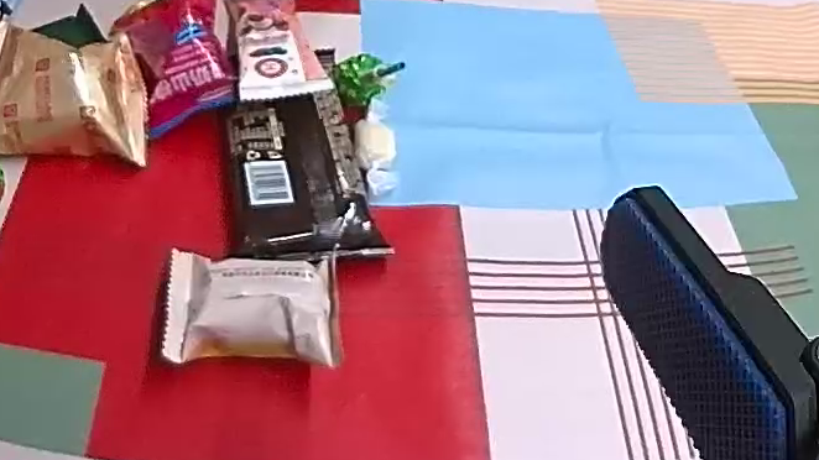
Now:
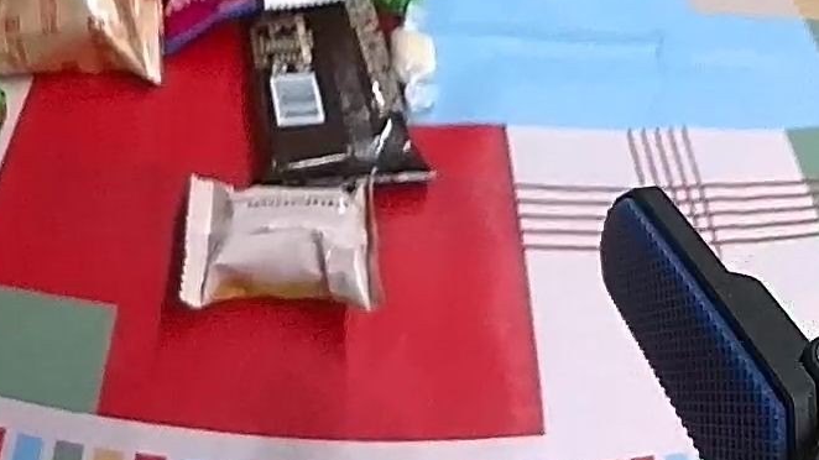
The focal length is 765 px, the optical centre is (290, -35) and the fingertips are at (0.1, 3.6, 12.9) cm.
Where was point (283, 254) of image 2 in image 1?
[255, 318]
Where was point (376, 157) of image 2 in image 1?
[339, 235]
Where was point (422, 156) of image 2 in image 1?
[382, 234]
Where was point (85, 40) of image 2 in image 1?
[77, 126]
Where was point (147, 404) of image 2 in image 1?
[132, 449]
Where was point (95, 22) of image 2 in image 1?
[87, 111]
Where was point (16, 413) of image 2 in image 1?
[12, 455]
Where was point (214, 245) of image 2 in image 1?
[193, 309]
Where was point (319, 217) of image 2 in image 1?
[288, 285]
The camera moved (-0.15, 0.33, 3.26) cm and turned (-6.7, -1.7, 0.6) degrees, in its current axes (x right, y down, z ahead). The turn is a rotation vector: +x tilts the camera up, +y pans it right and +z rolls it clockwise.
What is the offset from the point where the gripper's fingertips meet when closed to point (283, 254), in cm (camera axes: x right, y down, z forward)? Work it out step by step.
In image 1: (255, 318)
Lens distortion: too large to triangulate
Estimated depth ≈ 21.7 cm
Right of the camera ≈ -0.2 cm
Down from the camera ≈ 8.6 cm
Offset = (right, down, depth) - fingertips = (-0.2, 8.6, 21.7) - (0.1, 3.6, 12.9) = (-0.3, 5.0, 8.8) cm
Between the fingers? no
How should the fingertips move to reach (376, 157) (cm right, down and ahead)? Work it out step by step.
In image 1: (339, 235)
Lens distortion: too large to triangulate
Estimated depth ≈ 26.1 cm
Right of the camera ≈ 3.0 cm
Down from the camera ≈ 6.7 cm
Offset = (right, down, depth) - fingertips = (3.0, 6.7, 26.1) - (0.1, 3.6, 12.9) = (2.9, 3.1, 13.2) cm
Between the fingers? no
